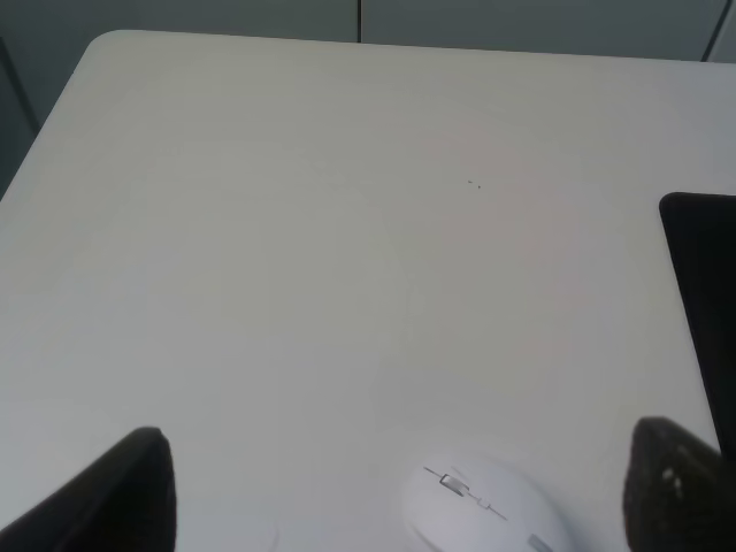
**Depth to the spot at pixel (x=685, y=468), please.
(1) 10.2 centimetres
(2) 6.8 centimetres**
1

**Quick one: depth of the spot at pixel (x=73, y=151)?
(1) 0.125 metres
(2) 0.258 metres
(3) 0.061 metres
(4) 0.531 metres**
4

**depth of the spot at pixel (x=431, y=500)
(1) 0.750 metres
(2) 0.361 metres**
2

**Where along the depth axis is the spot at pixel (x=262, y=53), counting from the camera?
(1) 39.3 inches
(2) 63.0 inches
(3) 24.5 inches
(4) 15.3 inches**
3

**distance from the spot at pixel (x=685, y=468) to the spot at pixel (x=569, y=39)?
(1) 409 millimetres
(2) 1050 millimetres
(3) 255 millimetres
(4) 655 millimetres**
4

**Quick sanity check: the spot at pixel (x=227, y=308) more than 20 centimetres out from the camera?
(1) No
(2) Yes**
2

